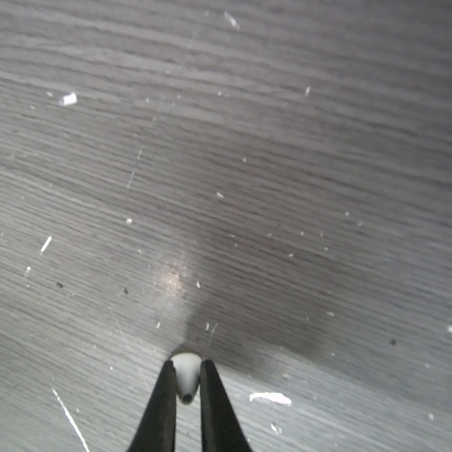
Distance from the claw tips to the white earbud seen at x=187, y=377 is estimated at 0.003m.
